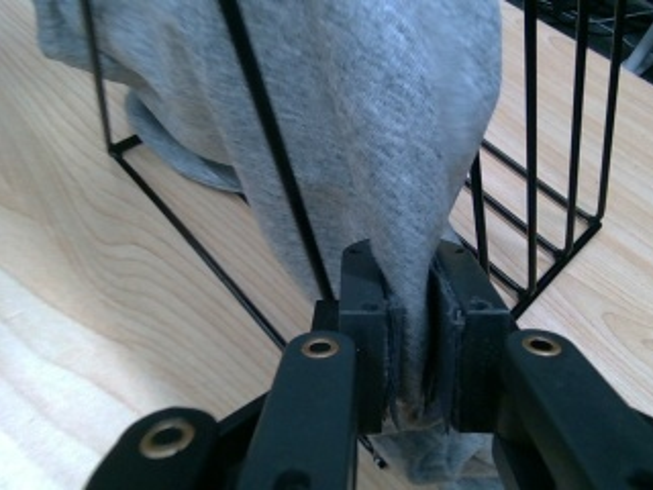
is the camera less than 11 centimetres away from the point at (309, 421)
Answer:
yes
